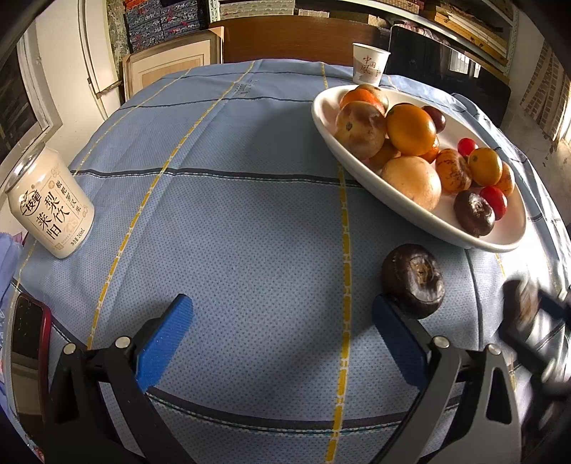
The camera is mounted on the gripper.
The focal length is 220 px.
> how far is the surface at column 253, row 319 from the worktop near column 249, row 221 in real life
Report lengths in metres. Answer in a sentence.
The 3D distance between the worktop near column 249, row 221 and the surface at column 253, row 319 comes to 0.065 m.
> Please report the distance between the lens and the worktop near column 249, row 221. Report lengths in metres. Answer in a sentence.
The picture puts the worktop near column 249, row 221 at a depth of 0.145 m.
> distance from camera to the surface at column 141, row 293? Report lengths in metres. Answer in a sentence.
In this image, the depth of the surface at column 141, row 293 is roughly 0.115 m.
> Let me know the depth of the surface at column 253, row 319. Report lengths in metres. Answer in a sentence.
The surface at column 253, row 319 is at a depth of 0.110 m.
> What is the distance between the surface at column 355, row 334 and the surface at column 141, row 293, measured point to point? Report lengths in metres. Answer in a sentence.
The surface at column 355, row 334 and the surface at column 141, row 293 sit about 0.130 m from each other.
